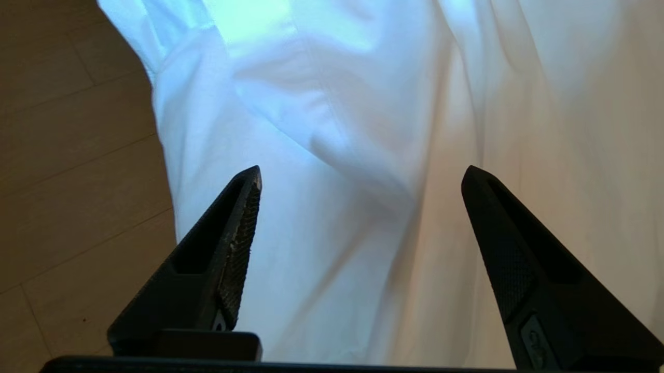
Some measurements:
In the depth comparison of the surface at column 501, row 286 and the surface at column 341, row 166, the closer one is the surface at column 501, row 286.
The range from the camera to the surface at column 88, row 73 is 800mm.
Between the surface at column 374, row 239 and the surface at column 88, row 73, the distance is 917mm.
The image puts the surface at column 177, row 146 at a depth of 205mm.
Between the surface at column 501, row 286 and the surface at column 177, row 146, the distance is 189mm.
